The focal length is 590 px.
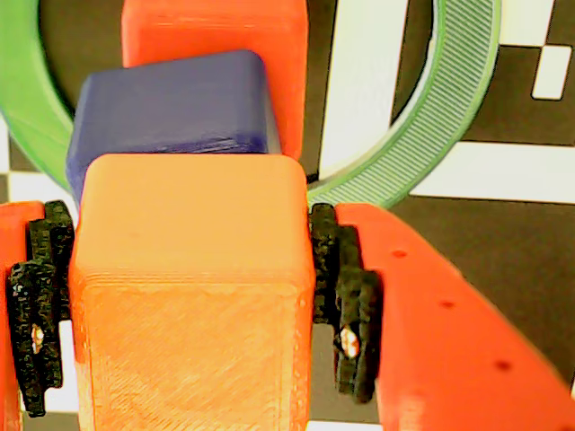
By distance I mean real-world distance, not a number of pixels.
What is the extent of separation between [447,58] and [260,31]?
37mm

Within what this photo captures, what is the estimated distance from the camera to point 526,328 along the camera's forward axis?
136mm

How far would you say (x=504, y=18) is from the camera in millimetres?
106

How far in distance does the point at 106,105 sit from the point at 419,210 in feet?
0.216

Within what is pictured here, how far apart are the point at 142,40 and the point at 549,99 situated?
0.251 ft

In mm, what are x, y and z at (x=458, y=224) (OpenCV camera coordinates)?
(32, 2, 124)

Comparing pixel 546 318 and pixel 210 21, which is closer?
pixel 210 21

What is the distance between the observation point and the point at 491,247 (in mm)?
127

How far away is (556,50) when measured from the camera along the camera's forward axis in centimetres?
10.8

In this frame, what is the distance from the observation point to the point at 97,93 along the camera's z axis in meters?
0.093

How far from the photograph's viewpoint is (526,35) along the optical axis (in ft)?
0.351

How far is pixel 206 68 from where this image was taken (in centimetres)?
9.3

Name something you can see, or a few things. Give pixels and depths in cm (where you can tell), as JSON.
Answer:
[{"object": "blue cube", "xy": [171, 113]}, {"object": "red cube", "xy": [216, 36], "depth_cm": 9.6}, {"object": "orange cube", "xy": [190, 296]}, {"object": "ring", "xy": [440, 117]}]

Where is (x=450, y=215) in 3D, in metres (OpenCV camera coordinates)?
(0.030, 0.001, 0.124)

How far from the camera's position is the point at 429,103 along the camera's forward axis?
11.4 cm
